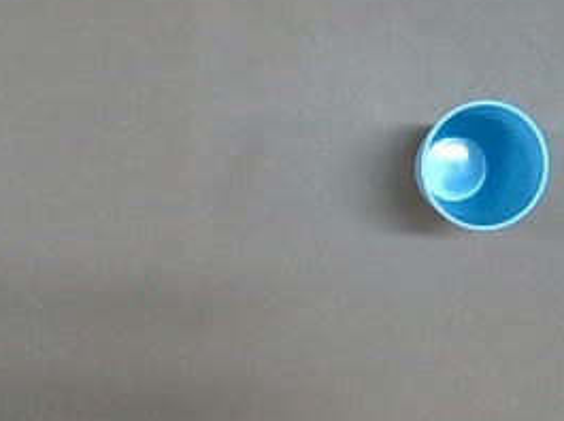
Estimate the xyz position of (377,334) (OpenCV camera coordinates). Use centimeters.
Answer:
(7.3, 9.5, 61.9)

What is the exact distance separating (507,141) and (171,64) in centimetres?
24.8

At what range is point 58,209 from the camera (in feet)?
2.048

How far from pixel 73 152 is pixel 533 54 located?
0.346 m

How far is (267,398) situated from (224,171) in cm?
17.6

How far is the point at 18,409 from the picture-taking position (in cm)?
63.1

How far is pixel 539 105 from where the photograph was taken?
0.609 m

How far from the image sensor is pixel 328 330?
62.0cm

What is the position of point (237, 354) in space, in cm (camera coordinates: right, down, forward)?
(-3.4, 11.0, 62.3)

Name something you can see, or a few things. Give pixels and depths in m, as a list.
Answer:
- cup [486, 164]: 0.600 m

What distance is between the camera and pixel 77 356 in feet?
2.059

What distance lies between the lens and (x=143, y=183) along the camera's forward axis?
62.1 centimetres

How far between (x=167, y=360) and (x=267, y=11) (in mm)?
270

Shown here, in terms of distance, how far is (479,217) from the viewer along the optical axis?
22.34 inches

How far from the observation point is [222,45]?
616mm
